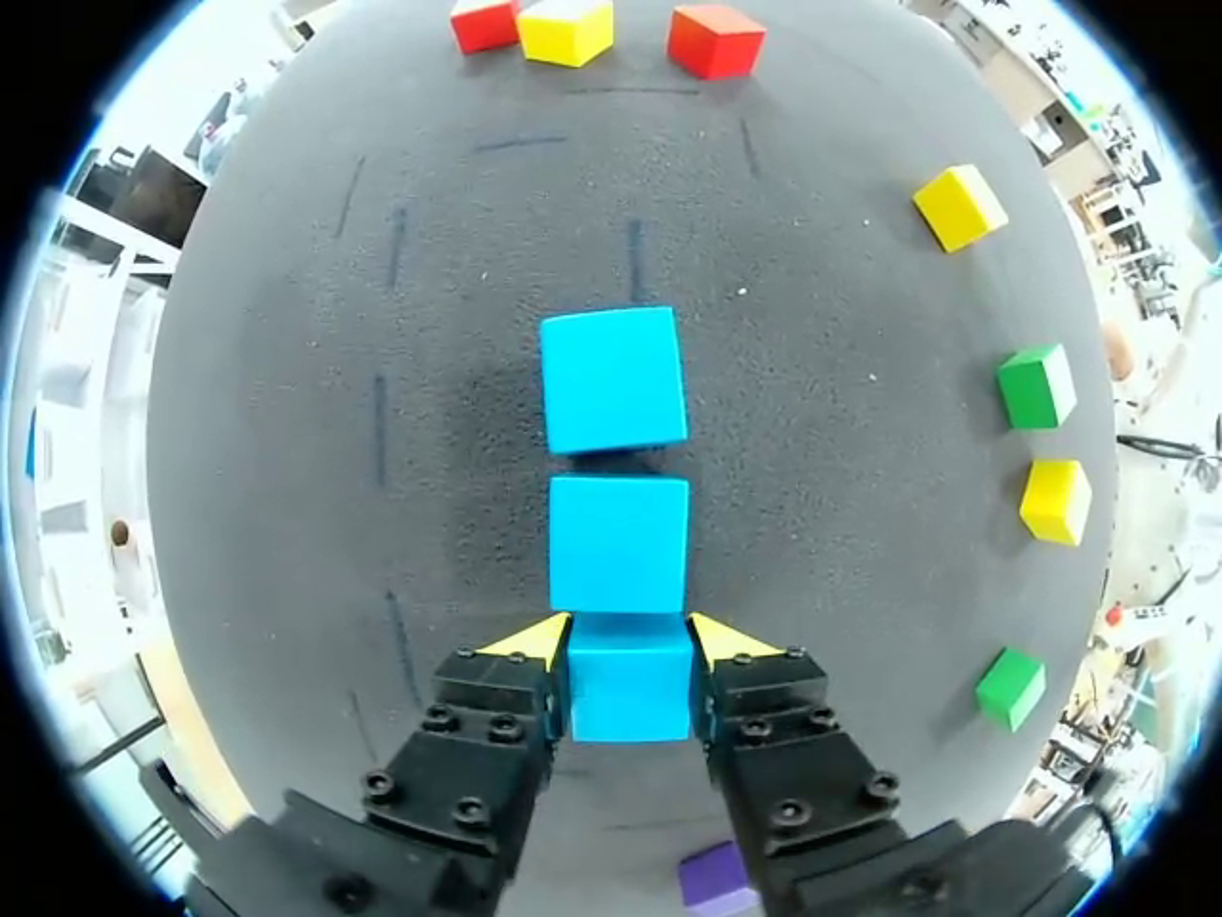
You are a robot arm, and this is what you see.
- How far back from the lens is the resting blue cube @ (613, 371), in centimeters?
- 8.3 cm
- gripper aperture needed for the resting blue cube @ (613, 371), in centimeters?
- 2.9 cm
